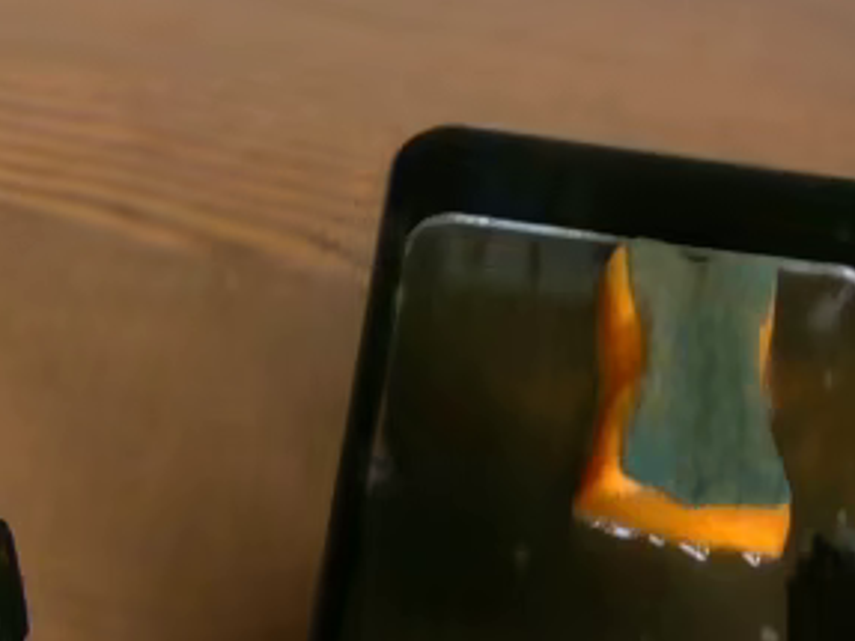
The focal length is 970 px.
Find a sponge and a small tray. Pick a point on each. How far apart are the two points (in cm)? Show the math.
Sponge: at (683, 481), depth ≈ 25.9 cm
Small tray: at (510, 621), depth ≈ 25.5 cm
Difference in the image plane ≈ 5.9 cm
Depth difference = 25.9 − 25.5 = 0.4 cm
Straight-line distance = √(difference in the image plane² + depth difference²) = √(5.9² + 0.4²) = 5.9 cm
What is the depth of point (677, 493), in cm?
25.8
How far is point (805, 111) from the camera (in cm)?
41.0
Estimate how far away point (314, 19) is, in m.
0.425
